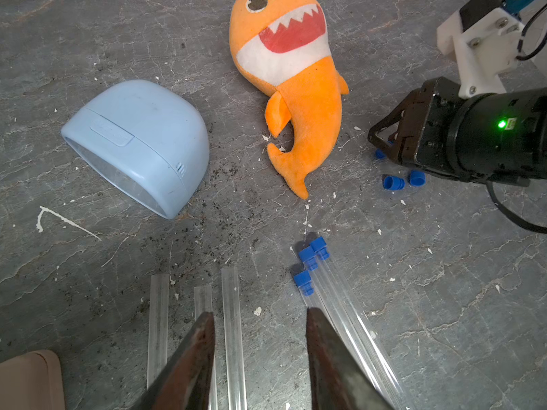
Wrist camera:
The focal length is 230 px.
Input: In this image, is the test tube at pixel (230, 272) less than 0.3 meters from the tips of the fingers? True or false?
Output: True.
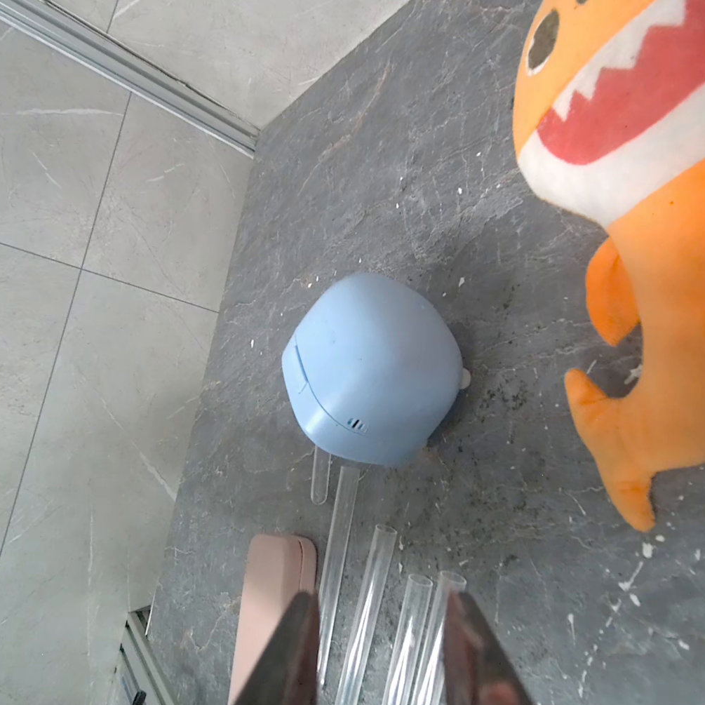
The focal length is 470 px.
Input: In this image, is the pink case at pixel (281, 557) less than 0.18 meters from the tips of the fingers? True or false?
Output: False.
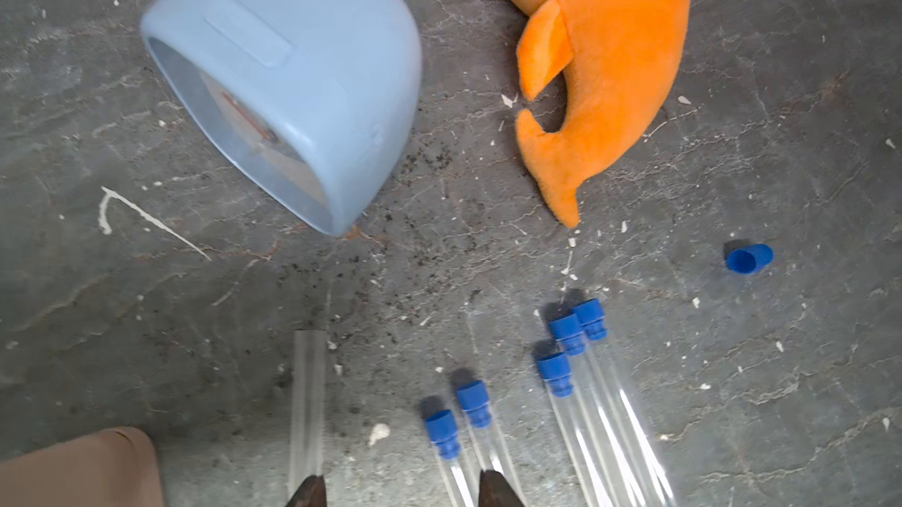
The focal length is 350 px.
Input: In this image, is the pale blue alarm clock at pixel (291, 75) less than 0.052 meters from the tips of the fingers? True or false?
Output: False.
